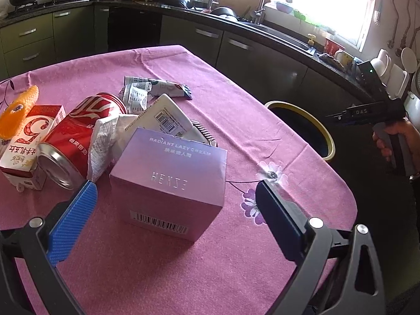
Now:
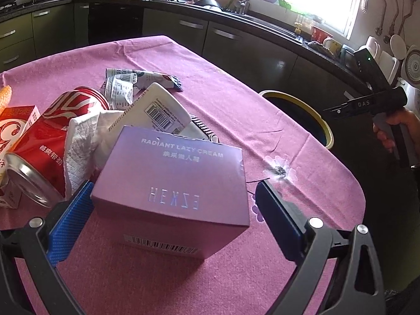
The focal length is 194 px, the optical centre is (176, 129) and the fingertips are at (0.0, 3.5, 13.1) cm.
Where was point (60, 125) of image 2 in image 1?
[85, 124]
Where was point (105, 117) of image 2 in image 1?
[123, 119]
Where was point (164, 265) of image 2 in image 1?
[160, 243]
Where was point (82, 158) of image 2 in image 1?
[102, 151]
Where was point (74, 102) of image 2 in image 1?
[97, 105]
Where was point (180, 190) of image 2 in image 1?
[173, 175]
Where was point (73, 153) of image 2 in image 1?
[96, 146]
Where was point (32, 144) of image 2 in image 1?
[62, 137]
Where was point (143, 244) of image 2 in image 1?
[145, 222]
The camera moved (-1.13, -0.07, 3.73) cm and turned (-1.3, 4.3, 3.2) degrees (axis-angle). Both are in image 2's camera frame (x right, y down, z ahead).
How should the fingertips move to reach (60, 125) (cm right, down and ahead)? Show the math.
Match in image 1: (85, 124)
Lens distortion: too large to triangulate
Depth by eye ≈ 14.1 cm
Right of the camera ≈ -9.7 cm
Down from the camera ≈ -0.3 cm
From the fingertips = (right, down, depth) - fingertips = (-9.7, -0.3, 14.1) - (0.0, 3.5, 13.1) = (-9.7, -3.8, 1.0) cm
Between the fingers? no
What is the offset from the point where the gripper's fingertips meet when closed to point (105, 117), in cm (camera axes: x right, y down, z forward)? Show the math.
Match in image 1: (123, 119)
Lens distortion: small
Corrected for the turn = (123, 119) rotated by (1.3, -4.3, -3.2) degrees = (106, 118)
Parallax in x = 106 - 105 = 1 px, too small to triangulate
Depth by eye ≈ 14.5 cm
Right of the camera ≈ -5.5 cm
Down from the camera ≈ -0.9 cm
From the fingertips = (right, down, depth) - fingertips = (-5.5, -0.9, 14.5) - (0.0, 3.5, 13.1) = (-5.5, -4.4, 1.4) cm
Between the fingers? no
